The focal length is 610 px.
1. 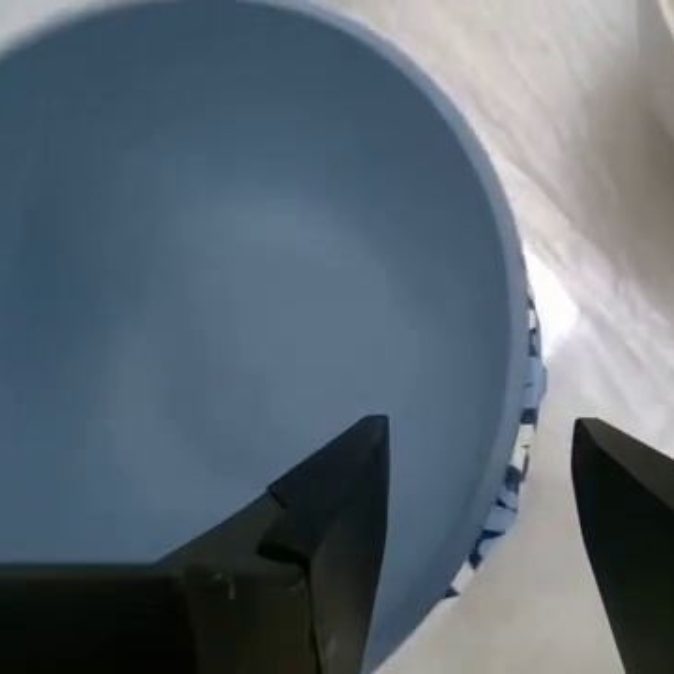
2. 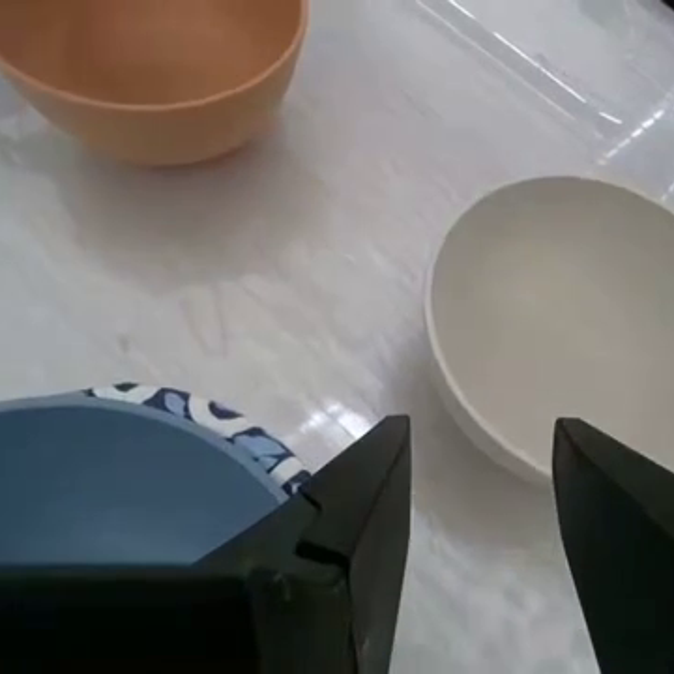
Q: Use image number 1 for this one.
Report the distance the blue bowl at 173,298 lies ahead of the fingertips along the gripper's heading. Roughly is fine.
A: 8 cm
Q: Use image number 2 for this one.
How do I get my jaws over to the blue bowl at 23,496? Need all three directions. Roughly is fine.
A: 15 cm to the left, 7 cm down and 8 cm forward
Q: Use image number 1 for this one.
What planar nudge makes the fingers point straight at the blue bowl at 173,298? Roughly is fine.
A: 8 cm to the left and 0 cm up
